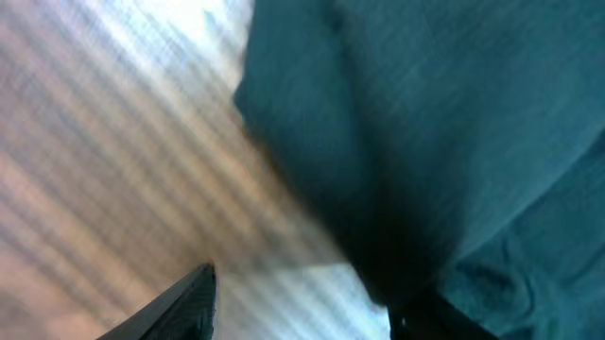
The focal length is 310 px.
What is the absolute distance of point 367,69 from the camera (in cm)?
8.4

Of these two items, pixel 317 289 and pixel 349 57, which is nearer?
pixel 349 57

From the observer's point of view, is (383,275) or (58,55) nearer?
(58,55)

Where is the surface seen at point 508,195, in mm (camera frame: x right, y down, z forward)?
(63, 8, 93)

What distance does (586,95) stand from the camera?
0.291ft

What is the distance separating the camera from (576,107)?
0.09 meters

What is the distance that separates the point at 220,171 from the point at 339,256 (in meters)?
0.05

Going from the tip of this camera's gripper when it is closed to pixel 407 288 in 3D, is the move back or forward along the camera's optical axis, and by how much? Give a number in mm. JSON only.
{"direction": "back", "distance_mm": 17}

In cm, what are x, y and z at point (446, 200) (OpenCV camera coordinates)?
(4.4, 0.9, 9.2)

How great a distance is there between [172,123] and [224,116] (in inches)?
0.58

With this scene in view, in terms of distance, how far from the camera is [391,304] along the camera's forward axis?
9.0 centimetres

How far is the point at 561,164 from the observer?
0.09m

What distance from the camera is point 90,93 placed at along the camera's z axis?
82 mm

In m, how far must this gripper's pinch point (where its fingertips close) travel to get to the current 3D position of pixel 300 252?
0.01

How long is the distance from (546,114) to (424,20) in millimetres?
47

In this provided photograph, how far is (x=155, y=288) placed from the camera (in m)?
0.10

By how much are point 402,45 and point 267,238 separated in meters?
0.07

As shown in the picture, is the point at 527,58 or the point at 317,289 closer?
the point at 527,58

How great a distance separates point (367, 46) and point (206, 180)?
0.197 ft

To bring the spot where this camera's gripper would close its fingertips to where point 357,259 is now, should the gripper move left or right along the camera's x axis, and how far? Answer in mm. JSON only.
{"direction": "right", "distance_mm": 19}

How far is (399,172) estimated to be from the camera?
0.301 ft

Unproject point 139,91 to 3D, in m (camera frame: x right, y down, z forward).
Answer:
(-0.045, -0.022, 0.085)

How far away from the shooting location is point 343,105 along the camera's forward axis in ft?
0.29

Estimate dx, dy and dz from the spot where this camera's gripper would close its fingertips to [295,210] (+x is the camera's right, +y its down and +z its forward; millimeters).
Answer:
(-1, -21, 5)

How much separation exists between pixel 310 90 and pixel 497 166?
61mm
